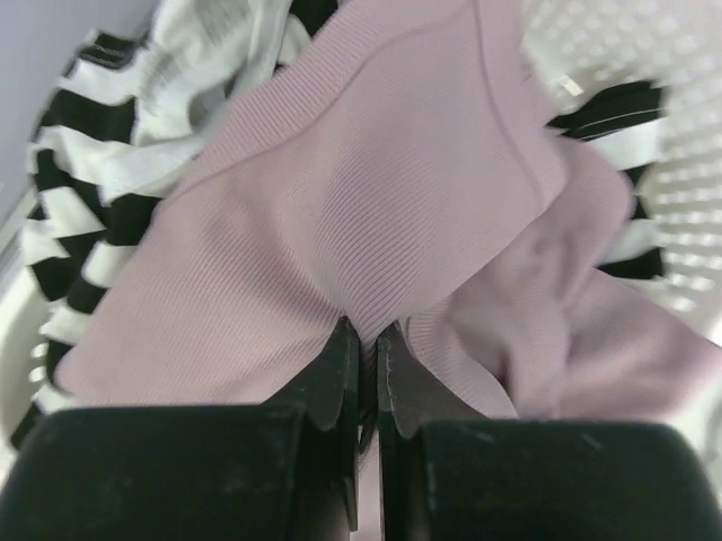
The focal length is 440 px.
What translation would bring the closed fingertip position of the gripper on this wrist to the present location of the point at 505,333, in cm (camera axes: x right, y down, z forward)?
(5.4, 0.5, 2.5)

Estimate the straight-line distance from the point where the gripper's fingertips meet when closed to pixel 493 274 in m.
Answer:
0.064

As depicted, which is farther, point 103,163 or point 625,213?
point 625,213

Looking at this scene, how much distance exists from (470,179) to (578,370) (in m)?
0.094

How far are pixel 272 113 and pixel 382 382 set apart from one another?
99mm

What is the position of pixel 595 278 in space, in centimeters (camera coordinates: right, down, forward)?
(10.2, 0.3, 19.5)

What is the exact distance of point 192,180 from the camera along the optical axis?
5.89 inches

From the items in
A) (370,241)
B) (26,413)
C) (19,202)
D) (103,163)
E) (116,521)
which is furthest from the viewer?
(19,202)

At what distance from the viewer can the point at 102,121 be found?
0.587 ft

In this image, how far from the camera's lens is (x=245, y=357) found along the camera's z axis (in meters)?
0.140

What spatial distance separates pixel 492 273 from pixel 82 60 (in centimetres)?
20.3

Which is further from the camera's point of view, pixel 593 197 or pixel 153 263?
pixel 593 197

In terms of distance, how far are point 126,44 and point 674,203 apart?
0.870 feet

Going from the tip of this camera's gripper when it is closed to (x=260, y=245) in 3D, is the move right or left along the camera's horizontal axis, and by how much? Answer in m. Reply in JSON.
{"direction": "left", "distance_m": 0.035}

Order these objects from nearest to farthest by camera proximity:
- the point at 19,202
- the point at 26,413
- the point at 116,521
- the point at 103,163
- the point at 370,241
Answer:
1. the point at 116,521
2. the point at 370,241
3. the point at 103,163
4. the point at 26,413
5. the point at 19,202

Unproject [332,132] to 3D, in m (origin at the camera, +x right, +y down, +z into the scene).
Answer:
(-0.011, -0.044, 0.141)

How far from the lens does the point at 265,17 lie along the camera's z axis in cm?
16.7

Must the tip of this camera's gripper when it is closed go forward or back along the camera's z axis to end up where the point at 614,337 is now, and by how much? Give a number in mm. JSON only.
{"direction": "forward", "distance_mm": 32}

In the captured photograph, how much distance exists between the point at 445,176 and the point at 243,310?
0.079m

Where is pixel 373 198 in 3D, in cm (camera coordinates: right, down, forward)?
(0.2, -2.2, 13.6)

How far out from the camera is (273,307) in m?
0.139

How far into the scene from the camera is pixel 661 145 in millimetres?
209

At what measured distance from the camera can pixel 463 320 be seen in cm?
17.2

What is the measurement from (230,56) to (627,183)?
185 mm

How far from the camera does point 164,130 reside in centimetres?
15.8

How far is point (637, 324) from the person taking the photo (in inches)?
7.14
